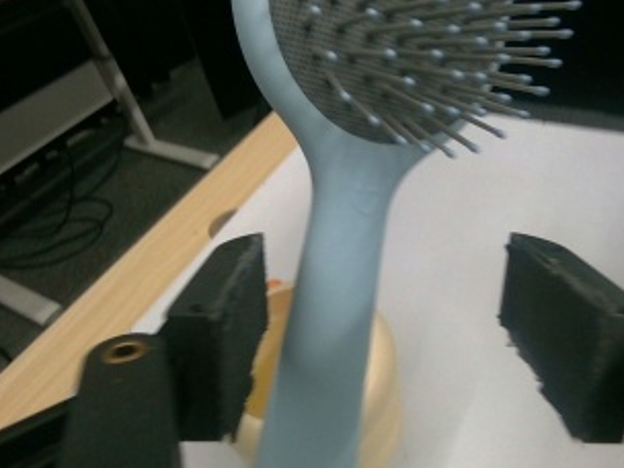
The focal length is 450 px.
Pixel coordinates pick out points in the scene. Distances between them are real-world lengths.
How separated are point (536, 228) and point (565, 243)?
0.089 ft

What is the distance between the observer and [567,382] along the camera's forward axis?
78mm

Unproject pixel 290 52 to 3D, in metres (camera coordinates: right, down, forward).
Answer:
(-0.006, -0.049, 0.121)

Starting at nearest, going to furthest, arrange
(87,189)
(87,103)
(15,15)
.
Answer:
(15,15)
(87,103)
(87,189)

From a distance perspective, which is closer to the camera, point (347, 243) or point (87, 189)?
point (347, 243)

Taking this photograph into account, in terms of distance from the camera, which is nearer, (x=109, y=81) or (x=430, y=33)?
(x=430, y=33)

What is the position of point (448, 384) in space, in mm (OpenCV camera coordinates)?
(95, 105, 301)

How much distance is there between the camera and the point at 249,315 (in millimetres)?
88

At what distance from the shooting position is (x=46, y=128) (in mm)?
1563

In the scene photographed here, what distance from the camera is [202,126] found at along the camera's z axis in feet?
6.427

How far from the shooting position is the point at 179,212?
518mm

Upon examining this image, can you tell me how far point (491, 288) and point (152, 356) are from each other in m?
0.327

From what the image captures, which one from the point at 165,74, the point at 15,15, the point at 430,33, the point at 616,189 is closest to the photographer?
the point at 430,33

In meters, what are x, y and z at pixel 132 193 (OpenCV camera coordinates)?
(-0.662, -0.148, 1.711)

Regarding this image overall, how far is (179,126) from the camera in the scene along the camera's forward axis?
6.532ft

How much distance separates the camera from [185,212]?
0.516 m

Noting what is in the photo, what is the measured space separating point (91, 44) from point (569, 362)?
1845 millimetres

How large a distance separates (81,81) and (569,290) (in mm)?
1845

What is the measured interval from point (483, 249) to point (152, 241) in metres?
0.340

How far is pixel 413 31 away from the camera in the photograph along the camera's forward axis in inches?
4.46

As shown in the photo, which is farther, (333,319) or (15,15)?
(15,15)

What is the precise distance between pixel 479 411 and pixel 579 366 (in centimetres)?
23.9

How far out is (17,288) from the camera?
1414mm
